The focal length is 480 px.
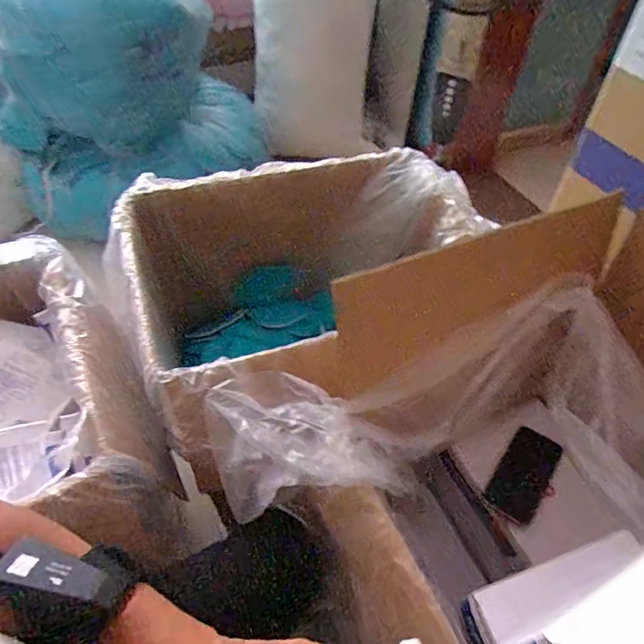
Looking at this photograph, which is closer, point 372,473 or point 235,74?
point 372,473

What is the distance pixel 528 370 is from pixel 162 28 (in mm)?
1368

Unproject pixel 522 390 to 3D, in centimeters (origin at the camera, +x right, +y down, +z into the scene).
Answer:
(25.6, 8.8, 58.7)

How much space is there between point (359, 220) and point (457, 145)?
1.345 feet

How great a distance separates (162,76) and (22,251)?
950 mm

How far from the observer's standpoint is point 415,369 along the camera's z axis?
57.4 cm

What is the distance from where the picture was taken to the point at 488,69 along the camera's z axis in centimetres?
103.6

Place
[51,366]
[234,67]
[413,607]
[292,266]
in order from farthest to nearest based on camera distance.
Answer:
[234,67] > [292,266] > [51,366] > [413,607]

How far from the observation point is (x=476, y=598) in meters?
0.452

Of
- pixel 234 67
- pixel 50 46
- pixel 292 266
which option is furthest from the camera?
pixel 234 67

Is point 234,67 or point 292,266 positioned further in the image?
point 234,67

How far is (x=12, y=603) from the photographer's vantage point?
246 millimetres

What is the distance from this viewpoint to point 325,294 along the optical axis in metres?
1.094

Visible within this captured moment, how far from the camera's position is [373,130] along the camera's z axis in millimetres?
2268

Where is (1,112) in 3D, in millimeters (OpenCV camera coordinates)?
(-855, -559, 1347)

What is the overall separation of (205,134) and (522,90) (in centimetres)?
98.0

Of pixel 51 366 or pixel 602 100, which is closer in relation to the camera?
pixel 602 100

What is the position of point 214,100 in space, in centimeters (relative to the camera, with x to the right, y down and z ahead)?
(-34.1, -71.2, 158.5)

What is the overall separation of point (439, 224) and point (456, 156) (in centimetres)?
47.0

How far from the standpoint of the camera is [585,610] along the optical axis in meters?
0.291

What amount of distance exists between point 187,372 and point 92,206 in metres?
1.268

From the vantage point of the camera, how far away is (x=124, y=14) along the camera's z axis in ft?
4.279

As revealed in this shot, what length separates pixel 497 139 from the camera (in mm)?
1219
